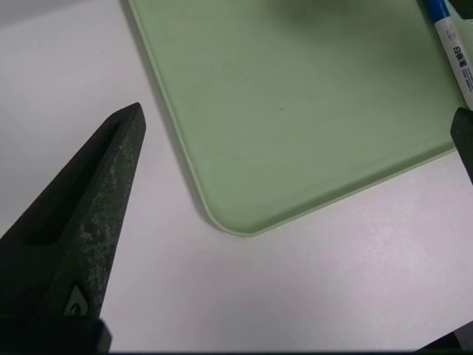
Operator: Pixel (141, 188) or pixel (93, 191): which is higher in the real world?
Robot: pixel (93, 191)
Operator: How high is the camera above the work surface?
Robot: ~33.8 centimeters
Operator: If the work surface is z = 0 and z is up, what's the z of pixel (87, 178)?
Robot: ~24.1 centimeters
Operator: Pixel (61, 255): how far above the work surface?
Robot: ~25.9 centimeters
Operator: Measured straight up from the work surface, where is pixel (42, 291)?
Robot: ~26.4 centimeters
